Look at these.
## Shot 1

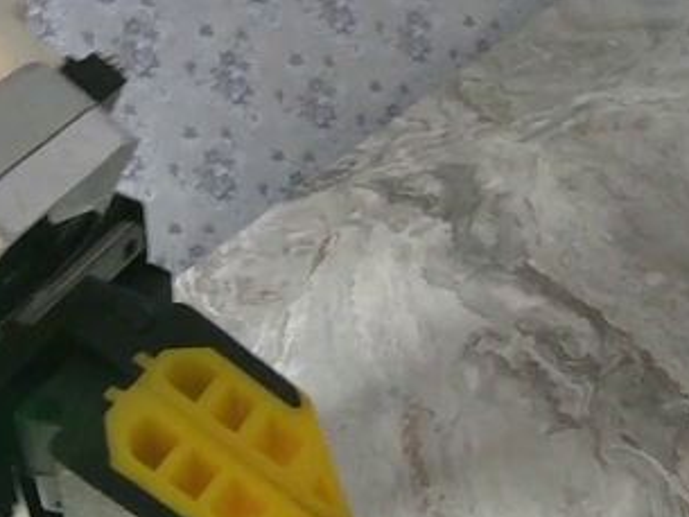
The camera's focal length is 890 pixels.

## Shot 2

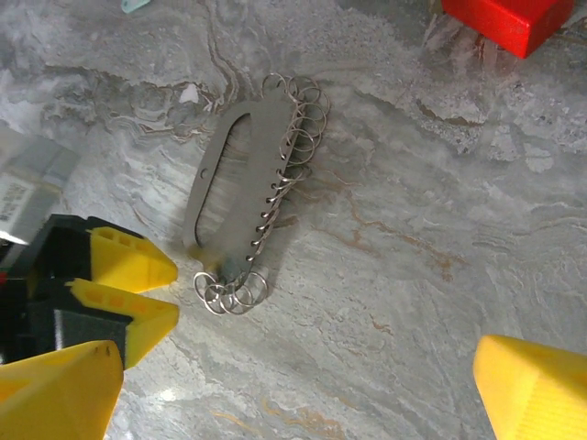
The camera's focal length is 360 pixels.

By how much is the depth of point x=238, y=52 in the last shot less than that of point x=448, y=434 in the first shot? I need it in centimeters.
18.3 centimeters
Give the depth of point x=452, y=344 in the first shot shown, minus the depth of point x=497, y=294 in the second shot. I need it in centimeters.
34.7 centimeters
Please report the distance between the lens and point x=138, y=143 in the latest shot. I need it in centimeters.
31.9 centimeters
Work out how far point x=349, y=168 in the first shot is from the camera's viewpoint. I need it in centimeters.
76.4 centimeters
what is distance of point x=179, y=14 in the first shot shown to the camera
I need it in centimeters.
74.2 centimeters
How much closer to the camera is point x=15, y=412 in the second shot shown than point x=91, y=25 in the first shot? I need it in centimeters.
65.1 centimeters
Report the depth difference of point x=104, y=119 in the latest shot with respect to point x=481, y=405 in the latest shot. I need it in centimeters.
17.7 centimeters
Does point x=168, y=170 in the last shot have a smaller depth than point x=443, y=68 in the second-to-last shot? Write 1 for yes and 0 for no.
1
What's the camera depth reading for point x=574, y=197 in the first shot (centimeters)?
58.6 centimeters
